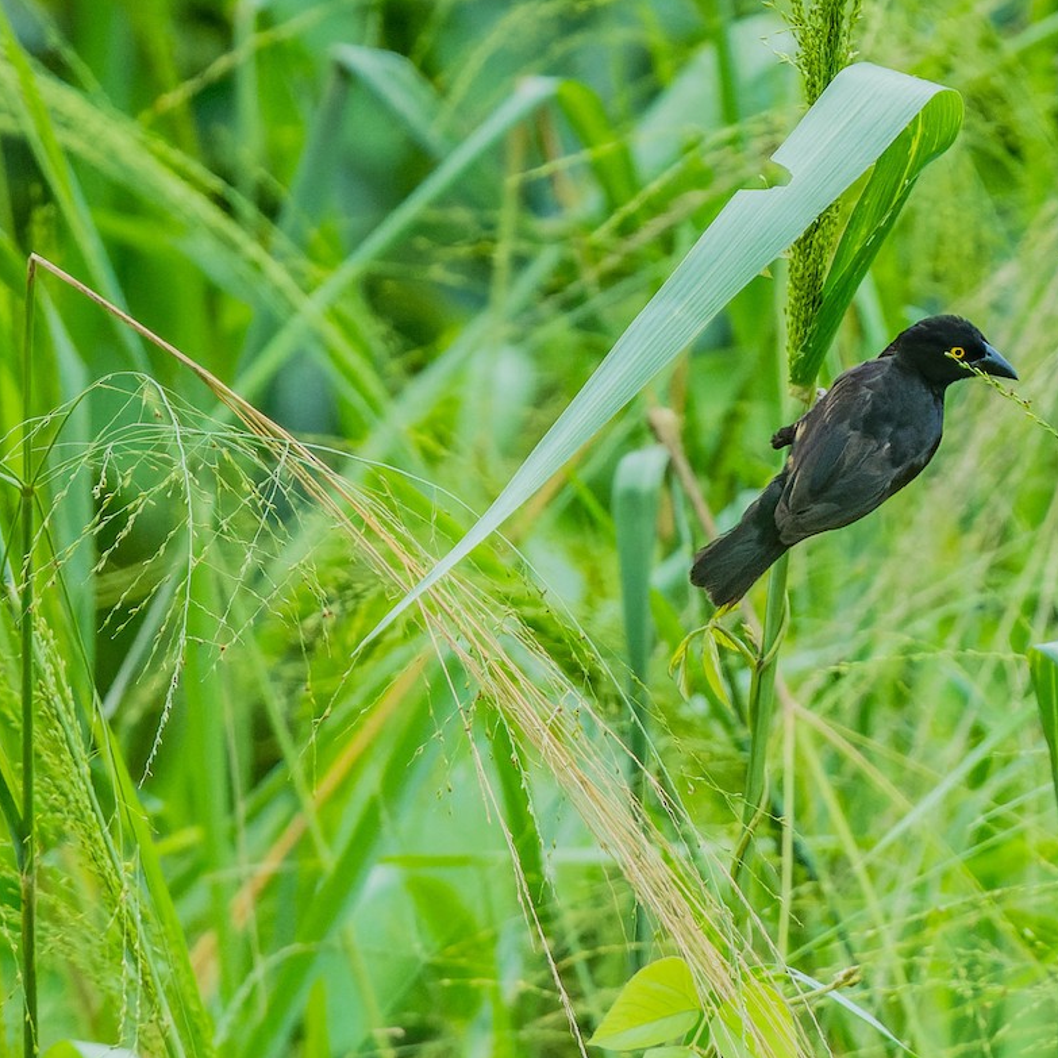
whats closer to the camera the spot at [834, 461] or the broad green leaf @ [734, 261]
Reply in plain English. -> It's the broad green leaf @ [734, 261].
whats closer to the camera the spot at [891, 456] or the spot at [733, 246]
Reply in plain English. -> It's the spot at [733, 246].
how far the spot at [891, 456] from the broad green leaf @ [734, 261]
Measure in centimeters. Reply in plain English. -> Around 21 cm.
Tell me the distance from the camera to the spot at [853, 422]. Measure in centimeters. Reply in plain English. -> Depth: 104 cm.
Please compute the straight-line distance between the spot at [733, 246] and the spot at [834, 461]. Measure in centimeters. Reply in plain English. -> Just about 18 cm.
